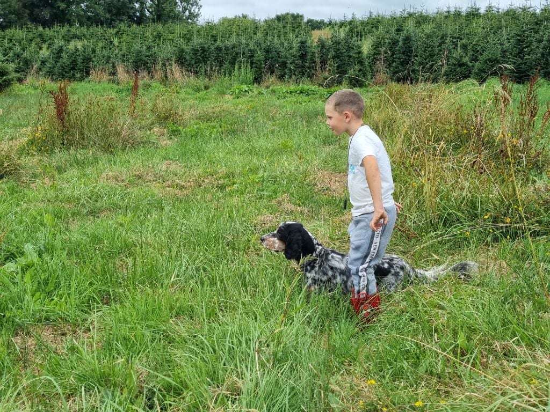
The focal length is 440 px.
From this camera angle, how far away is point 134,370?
231cm

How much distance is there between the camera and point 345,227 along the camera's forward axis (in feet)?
15.2

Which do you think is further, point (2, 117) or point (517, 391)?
point (2, 117)

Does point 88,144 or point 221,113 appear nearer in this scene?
point 88,144

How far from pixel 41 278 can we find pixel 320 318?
7.07 feet

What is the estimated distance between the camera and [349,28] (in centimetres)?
2819

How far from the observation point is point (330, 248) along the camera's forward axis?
4203 mm

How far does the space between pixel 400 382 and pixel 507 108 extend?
5661 mm

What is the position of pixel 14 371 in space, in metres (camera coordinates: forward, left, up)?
(2.37, 1.41, -0.89)

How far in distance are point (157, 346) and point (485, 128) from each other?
4.91 meters

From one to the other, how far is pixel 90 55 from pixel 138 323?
22.7 m

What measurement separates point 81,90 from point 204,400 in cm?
1734

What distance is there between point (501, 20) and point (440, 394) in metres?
29.5

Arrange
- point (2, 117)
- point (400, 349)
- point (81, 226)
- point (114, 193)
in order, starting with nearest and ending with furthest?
point (400, 349) → point (81, 226) → point (114, 193) → point (2, 117)

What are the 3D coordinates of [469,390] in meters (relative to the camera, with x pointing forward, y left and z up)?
(1.94, -0.85, -0.81)

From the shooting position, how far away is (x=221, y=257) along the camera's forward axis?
147 inches

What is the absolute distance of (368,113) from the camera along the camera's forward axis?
8211 millimetres

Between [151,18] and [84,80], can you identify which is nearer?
[84,80]

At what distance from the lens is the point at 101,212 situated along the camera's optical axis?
525 centimetres

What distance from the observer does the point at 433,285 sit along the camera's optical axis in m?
3.19

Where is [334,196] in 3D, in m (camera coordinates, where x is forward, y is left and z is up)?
(5.54, -0.75, 0.12)

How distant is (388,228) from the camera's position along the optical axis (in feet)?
9.75

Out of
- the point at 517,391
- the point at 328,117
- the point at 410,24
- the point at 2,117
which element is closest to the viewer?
the point at 517,391
